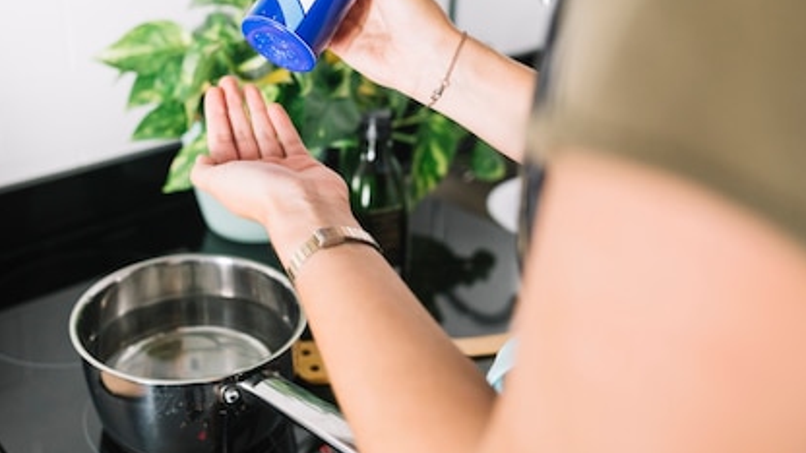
I'm wondering how far the spot at pixel 388,380 is from the stainless steel saucepan at 196,359. No need to be exact. Reply in plain English.
Answer:
It comes to 423 mm.
The gold wristwatch further away than the green potted plant?
Answer:
no
in the picture how much farther away the stainless steel saucepan at 196,359 is than the spot at pixel 557,345
No need to be exact. Reply in plain English.
Answer:
Just about 512 mm.
Which sits in front relative to the camera, the spot at pixel 388,380 or the spot at pixel 204,275? Reply in plain English.
Answer:
the spot at pixel 388,380
Need depth of the spot at pixel 374,138 from the camera. No need to be exact. Reply in plain English.
Answer:
It's roughly 1287 mm from the lens.
